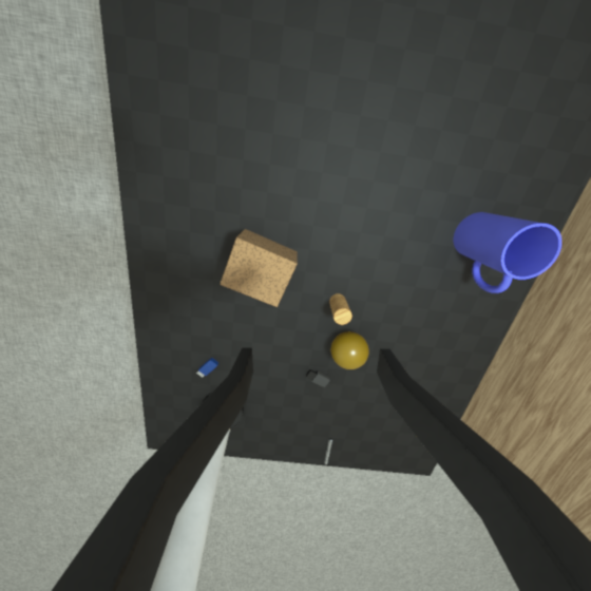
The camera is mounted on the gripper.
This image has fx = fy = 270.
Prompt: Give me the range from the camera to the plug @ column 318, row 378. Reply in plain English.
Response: Relative to the camera, the plug @ column 318, row 378 sits at a depth of 53.5 centimetres.

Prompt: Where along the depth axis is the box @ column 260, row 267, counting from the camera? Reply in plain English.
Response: The range from the camera to the box @ column 260, row 267 is 38.6 centimetres.

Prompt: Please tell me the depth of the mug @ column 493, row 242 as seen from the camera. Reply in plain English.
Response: The distance from the camera to the mug @ column 493, row 242 is 35.1 centimetres.

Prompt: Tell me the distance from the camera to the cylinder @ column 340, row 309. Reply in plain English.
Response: The distance between the camera and the cylinder @ column 340, row 309 comes out to 42.4 centimetres.

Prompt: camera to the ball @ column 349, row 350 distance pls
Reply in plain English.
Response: From where the picture was taken, the ball @ column 349, row 350 is about 45.4 centimetres away.

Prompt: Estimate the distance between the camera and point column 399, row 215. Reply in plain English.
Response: Point column 399, row 215 appears at a camera distance of 42.4 centimetres.

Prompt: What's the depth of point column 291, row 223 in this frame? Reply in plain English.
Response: Relative to the camera, point column 291, row 223 sits at a depth of 42.9 centimetres.

